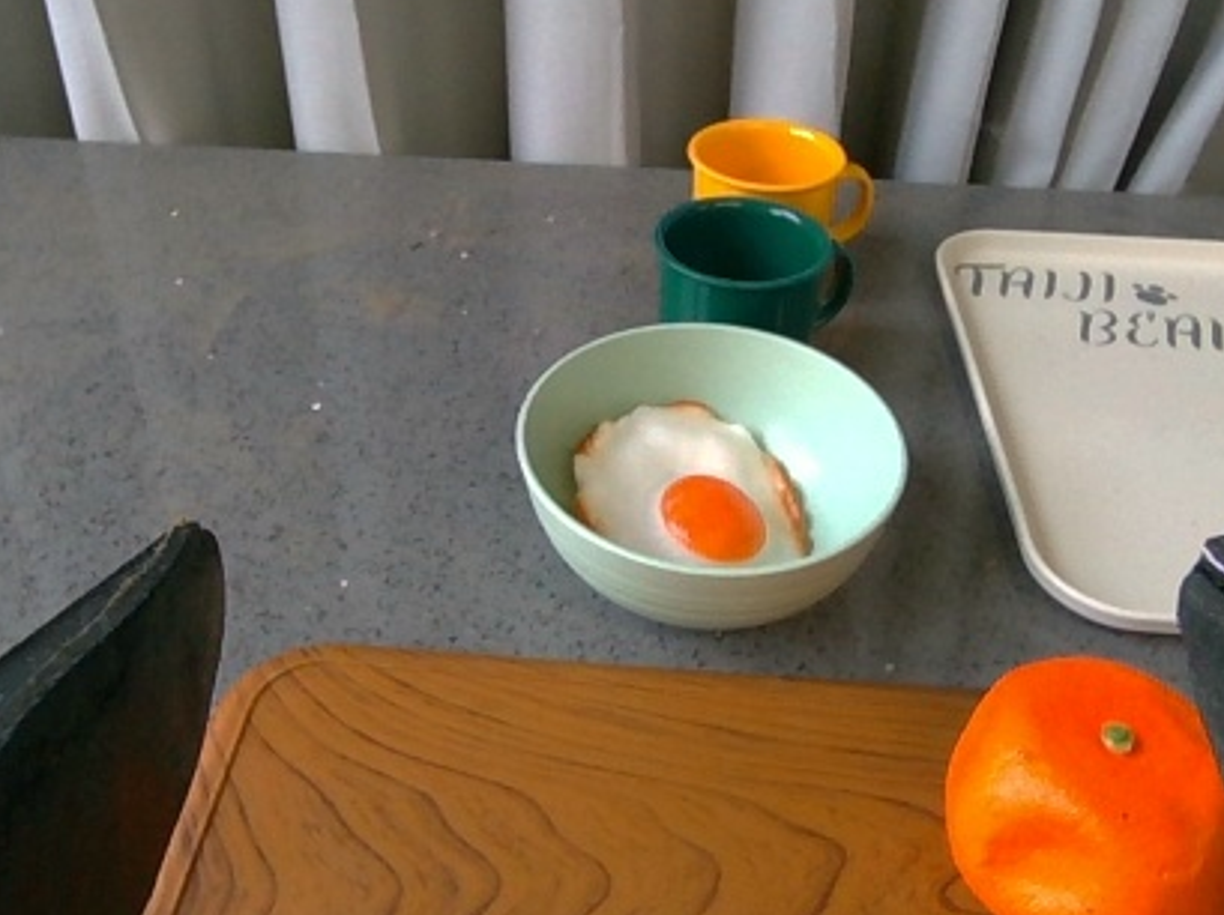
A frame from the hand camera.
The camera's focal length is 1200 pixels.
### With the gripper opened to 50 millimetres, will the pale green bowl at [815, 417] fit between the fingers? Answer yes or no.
no

